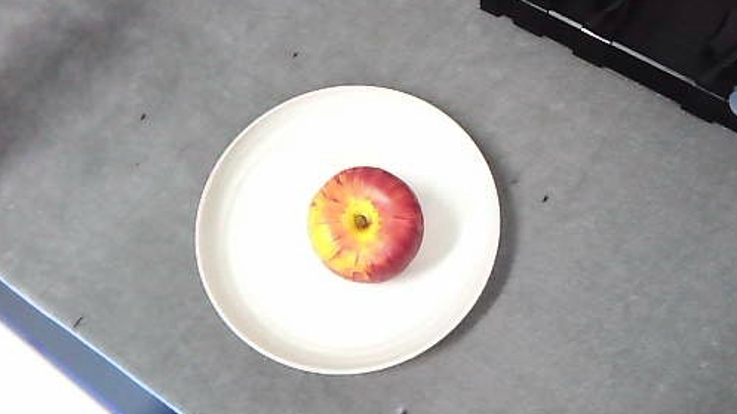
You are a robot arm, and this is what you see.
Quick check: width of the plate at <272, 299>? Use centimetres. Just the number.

19.9

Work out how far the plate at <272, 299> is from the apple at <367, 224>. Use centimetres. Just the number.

8.9

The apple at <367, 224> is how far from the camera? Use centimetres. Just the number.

39.9

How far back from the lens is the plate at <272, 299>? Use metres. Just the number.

0.441

